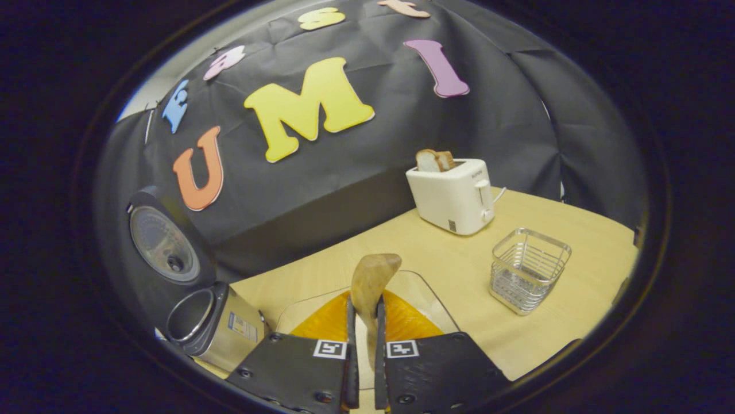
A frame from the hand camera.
<question>Please tell me the depth of the spot at <276, 137> as seen from the camera. Give it in cm.</question>
<answer>Approximately 47.9 cm.</answer>
<question>nearer the camera? the spot at <460, 257> or the spot at <254, 289></question>
<answer>The spot at <460, 257>.</answer>
<question>From the camera, how far is the spot at <452, 180>? Give it in cm.</question>
<answer>Approximately 34.9 cm.</answer>
<question>At what distance from the camera does the spot at <351, 166> appear? Give it in cm.</question>
<answer>Approximately 52.7 cm.</answer>
<question>what depth is the spot at <308, 286> at
Give it in cm.</question>
<answer>Approximately 43.8 cm.</answer>
<question>Report the depth value at the spot at <355, 226>. Give it in cm.</question>
<answer>Approximately 61.3 cm.</answer>
<question>Measure how far the spot at <351, 166> and the spot at <452, 180> are from each other. Give it in cm.</question>
<answer>Approximately 29.4 cm.</answer>
